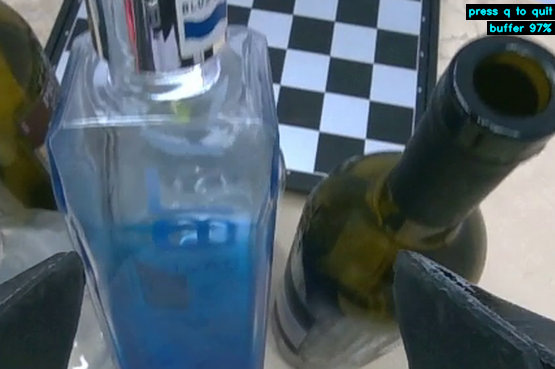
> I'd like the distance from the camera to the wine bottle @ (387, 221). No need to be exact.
About 19 centimeters.
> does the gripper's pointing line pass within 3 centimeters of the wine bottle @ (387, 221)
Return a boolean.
False
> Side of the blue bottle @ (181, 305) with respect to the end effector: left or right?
Left.
